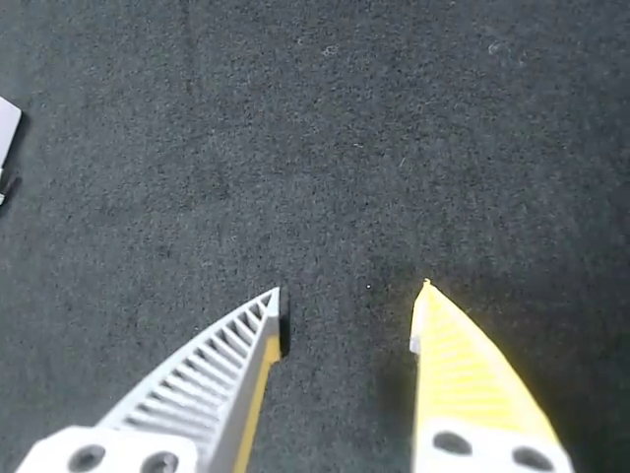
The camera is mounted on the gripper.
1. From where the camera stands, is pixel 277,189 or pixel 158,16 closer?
Pixel 277,189
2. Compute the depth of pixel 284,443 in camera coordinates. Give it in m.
0.147 m
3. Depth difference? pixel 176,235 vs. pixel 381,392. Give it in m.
0.049 m
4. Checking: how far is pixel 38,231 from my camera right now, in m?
0.221 m
